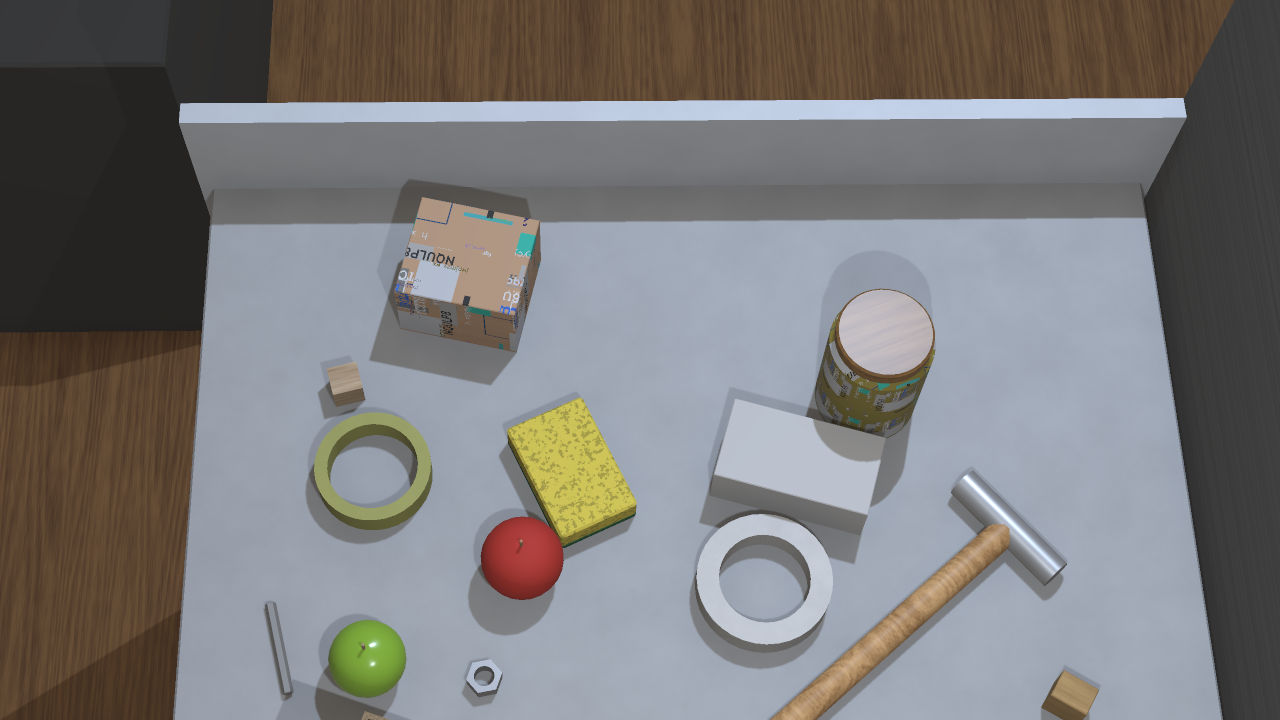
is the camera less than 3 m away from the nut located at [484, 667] Yes.
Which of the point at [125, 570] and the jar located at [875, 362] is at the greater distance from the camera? Of the point at [125, 570] and the jar located at [875, 362], the one farther from the camera is the point at [125, 570].
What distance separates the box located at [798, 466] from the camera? Seen from the camera, the box located at [798, 466] lies at a depth of 1.65 m.
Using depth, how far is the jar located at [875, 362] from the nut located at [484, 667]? The straight-line distance between the jar located at [875, 362] and the nut located at [484, 667] is 0.40 m.
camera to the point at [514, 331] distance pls Seen from the camera, the point at [514, 331] lies at a depth of 1.71 m.
